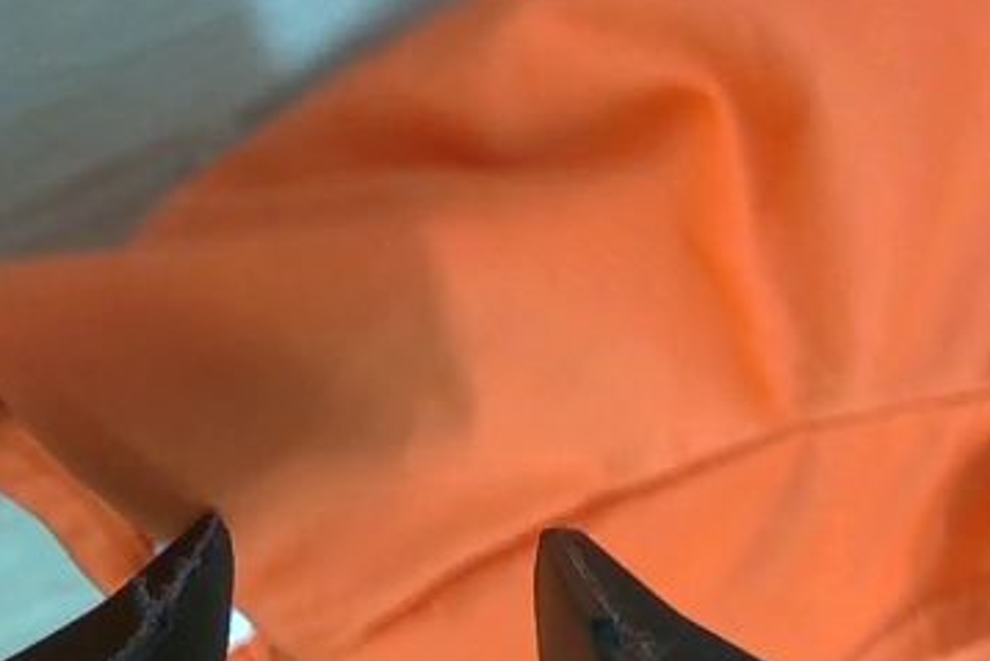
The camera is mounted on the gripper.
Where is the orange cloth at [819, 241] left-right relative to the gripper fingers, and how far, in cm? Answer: right 7.3
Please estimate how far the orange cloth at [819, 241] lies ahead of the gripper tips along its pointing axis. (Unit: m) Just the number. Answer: 0.058
